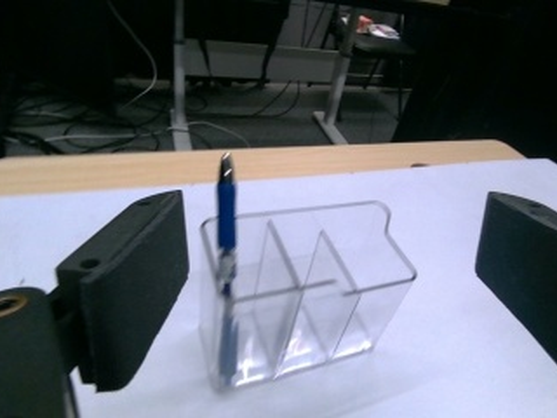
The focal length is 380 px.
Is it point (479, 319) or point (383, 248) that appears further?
point (479, 319)

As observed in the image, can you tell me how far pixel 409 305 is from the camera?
1.077 feet

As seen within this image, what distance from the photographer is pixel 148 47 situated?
1.736 meters

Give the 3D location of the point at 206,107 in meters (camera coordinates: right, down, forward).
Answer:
(-0.348, -0.498, 1.880)

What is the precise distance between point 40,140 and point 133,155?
1227mm

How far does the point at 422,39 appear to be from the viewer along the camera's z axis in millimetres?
1851

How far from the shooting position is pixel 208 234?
222 millimetres

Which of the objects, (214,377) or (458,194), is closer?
(214,377)

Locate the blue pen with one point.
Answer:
(227,209)

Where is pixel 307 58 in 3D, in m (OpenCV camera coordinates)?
(0.128, -0.655, 1.636)

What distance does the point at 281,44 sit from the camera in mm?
1652

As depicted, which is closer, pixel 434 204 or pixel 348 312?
pixel 348 312

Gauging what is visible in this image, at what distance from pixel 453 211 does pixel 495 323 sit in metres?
0.160

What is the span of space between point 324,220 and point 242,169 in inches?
9.34

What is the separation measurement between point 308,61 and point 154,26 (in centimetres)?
67.8

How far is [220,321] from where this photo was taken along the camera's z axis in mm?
201

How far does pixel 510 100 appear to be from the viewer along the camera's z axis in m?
1.187

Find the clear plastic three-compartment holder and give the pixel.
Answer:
[322,288]

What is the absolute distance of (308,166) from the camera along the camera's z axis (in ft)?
1.678
